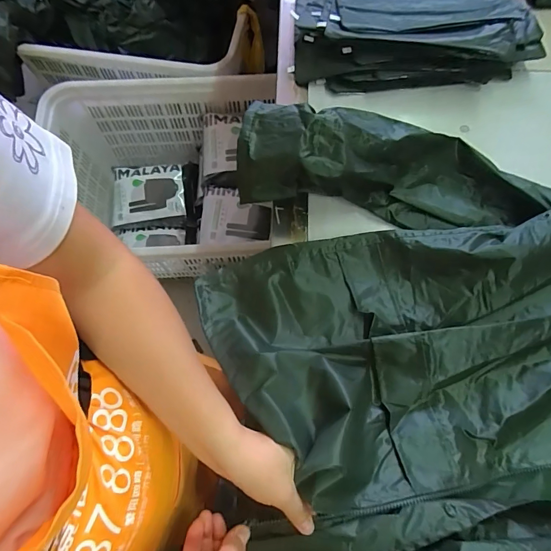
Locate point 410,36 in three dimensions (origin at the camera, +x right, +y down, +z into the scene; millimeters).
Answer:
(198, -351, 551)

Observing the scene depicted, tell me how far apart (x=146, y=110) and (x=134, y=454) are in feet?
3.799

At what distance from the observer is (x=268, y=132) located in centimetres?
44.7

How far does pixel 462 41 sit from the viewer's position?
0.542m

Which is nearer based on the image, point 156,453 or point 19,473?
point 19,473

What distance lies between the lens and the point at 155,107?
3.937 ft

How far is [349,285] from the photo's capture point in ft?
1.558

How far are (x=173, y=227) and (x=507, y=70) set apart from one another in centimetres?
100.8

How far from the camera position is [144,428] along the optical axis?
0.332 meters

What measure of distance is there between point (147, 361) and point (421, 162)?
41.8 cm

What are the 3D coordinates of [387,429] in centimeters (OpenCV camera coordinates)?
(12.3, 16.9, 41.2)

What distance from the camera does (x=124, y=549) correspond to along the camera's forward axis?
29.7 centimetres

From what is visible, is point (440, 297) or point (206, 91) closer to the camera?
point (440, 297)

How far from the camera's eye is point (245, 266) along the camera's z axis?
496 millimetres

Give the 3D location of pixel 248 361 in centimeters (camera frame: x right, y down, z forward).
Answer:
(-2.8, 8.8, 38.4)

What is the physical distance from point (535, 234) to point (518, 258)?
4.0cm

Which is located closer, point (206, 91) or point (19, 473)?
point (19, 473)

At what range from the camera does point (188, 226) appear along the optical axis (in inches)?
50.60

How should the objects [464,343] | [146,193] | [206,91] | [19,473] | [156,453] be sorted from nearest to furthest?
[19,473] → [156,453] → [464,343] → [206,91] → [146,193]

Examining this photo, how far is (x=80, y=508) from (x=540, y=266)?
524 millimetres

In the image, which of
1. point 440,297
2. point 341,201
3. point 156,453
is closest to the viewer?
point 156,453

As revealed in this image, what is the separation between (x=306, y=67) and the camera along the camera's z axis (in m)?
0.590
